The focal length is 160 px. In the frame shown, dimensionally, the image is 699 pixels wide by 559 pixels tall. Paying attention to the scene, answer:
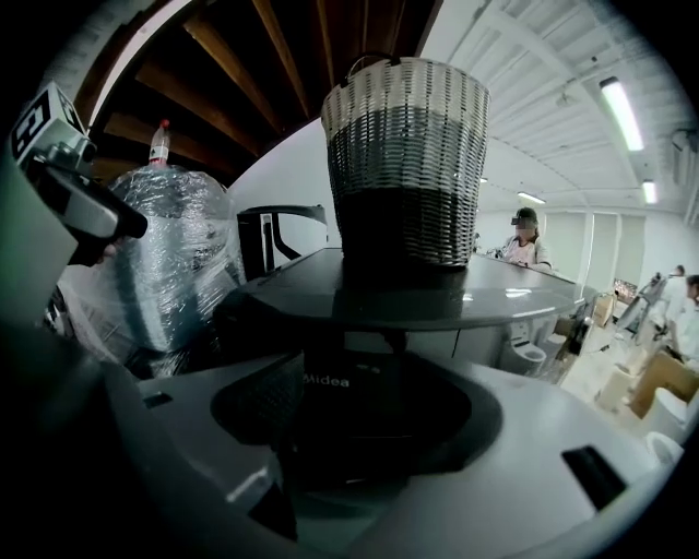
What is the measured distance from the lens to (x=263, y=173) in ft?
4.22

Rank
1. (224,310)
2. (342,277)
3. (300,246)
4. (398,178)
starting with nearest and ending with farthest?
1. (224,310)
2. (342,277)
3. (398,178)
4. (300,246)

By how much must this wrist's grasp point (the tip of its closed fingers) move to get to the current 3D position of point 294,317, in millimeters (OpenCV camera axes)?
(-39, -19, 18)

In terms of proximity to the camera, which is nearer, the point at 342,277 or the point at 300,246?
the point at 342,277

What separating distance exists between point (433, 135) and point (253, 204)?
1.62 metres

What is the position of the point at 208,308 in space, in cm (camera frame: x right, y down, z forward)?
(-39.4, 9.5, 36.4)

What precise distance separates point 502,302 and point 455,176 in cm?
23.9

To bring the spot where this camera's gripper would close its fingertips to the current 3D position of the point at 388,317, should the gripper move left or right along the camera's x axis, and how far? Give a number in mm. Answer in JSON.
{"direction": "right", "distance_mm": 36}

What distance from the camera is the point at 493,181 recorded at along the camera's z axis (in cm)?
297.9

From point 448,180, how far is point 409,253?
0.15m

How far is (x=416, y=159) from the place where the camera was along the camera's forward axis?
23.9 cm

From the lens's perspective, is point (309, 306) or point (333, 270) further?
point (333, 270)

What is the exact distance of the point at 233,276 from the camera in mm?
494

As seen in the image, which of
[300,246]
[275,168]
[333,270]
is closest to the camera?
[333,270]

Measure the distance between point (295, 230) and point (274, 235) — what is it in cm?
12.8

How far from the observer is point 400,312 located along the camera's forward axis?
13.2 cm

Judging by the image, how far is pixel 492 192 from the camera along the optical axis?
3.40 m

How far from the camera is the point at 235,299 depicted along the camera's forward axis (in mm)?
126

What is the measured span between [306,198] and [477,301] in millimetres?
1538

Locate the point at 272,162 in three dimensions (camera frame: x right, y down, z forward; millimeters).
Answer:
(-729, -1027, 1261)

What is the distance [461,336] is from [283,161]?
68.14 inches

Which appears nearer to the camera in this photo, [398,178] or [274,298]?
[274,298]

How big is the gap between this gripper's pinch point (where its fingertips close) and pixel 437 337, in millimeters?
69

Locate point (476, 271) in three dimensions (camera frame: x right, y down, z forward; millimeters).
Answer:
(210, -4, 240)

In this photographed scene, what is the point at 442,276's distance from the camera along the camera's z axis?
7.54 inches

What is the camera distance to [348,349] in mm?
111
